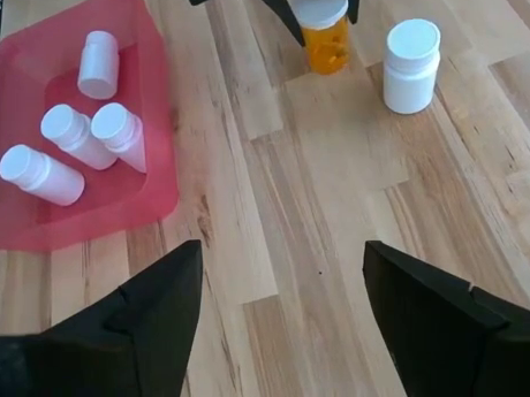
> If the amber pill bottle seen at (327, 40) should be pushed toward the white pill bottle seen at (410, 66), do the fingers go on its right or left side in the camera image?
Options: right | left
left
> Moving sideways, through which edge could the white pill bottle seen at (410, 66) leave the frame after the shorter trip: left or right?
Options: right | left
right
